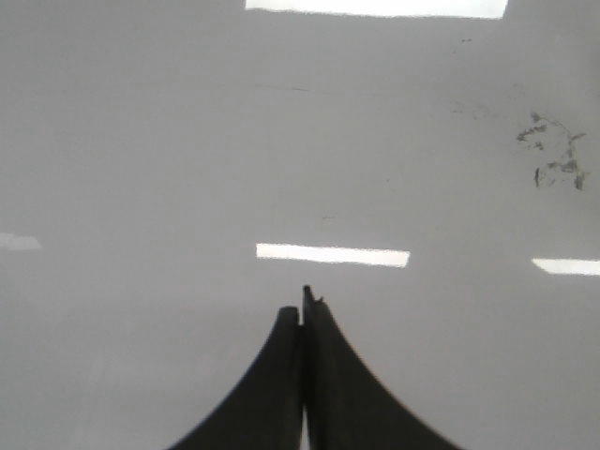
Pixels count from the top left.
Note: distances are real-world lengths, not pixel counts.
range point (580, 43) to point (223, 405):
40.3 centimetres
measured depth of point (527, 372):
32.1 centimetres
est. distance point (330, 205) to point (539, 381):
18.8 centimetres
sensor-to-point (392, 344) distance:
32.5 centimetres
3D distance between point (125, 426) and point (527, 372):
27.9 centimetres
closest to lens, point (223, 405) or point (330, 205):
point (223, 405)
